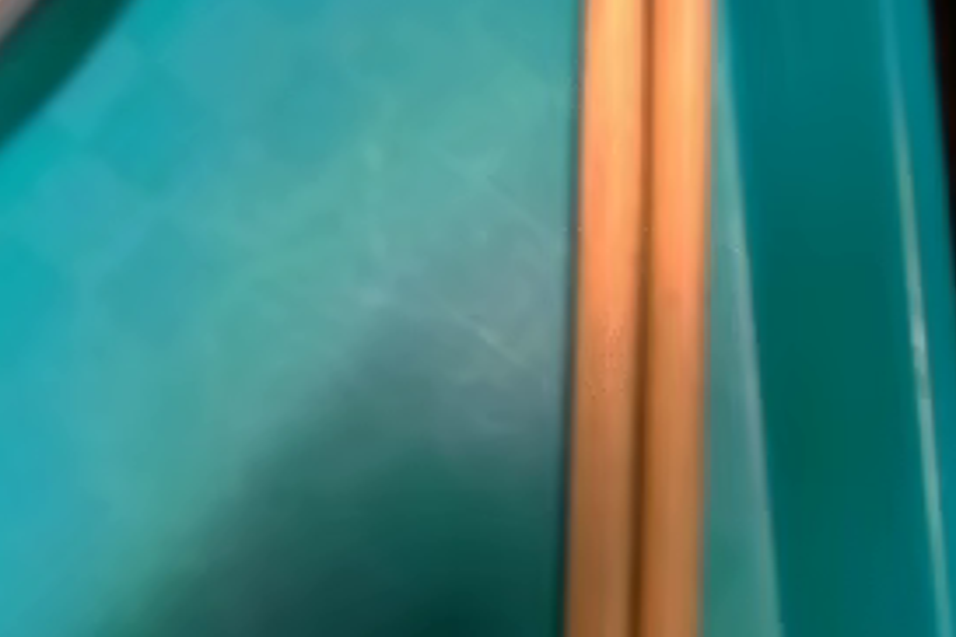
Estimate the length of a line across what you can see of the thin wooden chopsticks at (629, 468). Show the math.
Physical size ≈ 1.4 cm
Edge pixels: (569, 467), (702, 470)
Apparent size = √((702 − 569)² + (470 − 467)²) = 133 px
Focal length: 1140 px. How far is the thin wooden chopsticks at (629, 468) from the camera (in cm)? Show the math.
Depth = focal length × physical size ÷ apparent size = 1140 × 1.4 ÷ 133 = 12.0 cm
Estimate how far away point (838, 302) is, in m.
0.118
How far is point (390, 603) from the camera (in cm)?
12.7
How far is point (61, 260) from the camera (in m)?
0.129
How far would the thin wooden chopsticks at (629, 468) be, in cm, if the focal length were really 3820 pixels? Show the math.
Depth = focal length × physical size ÷ apparent size = 3820 × 1.4 ÷ 133 = 40.2 cm
